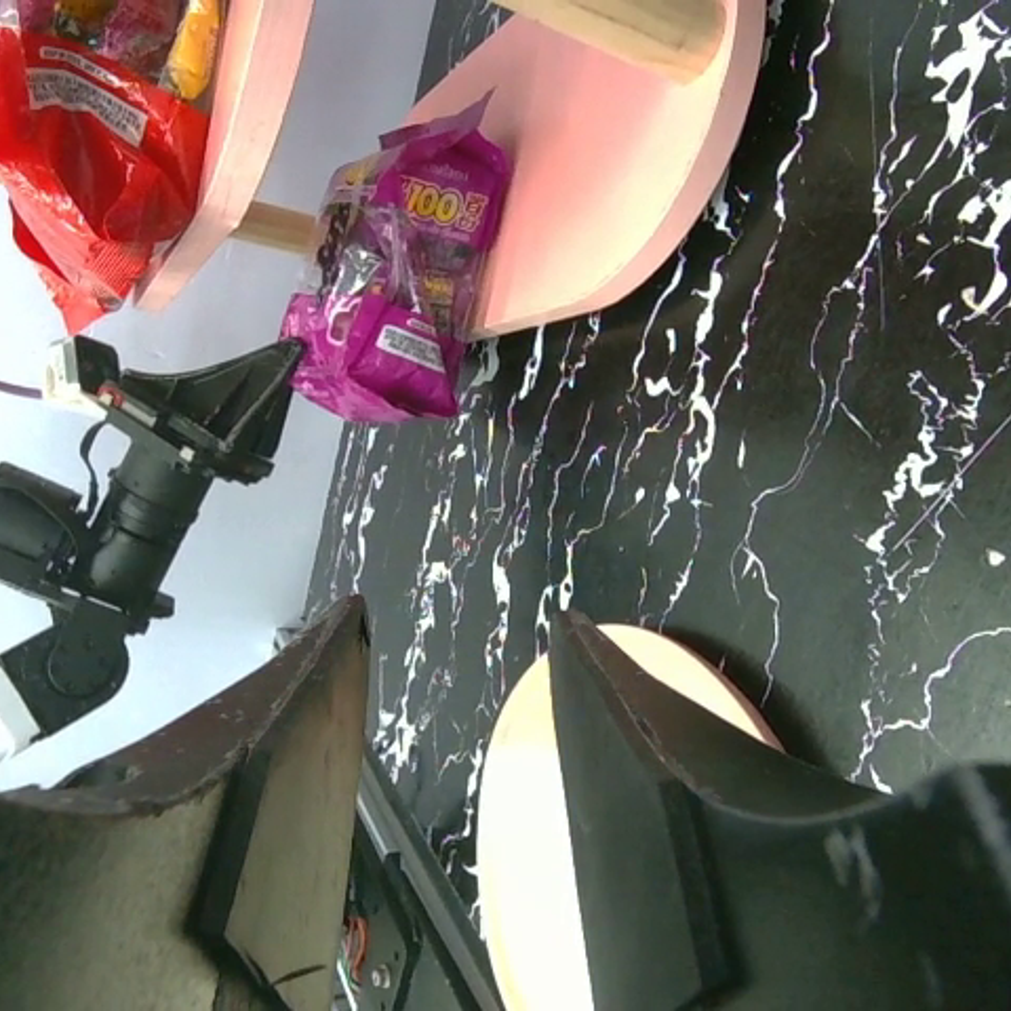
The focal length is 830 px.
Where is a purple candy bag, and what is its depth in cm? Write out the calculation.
Pixel: (382, 306)
Edge pixels: (359, 419), (423, 125)
Span in pixels = sqrt((423 - 359)^2 + (419 - 125)^2) = 301 px
Real span: about 16.6 cm
Depth = focal length * real span / span in pixels = 830 * 16.6 / 301 = 45.8 cm
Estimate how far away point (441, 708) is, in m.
0.509
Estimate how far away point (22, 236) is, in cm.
39.5
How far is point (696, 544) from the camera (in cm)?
32.9
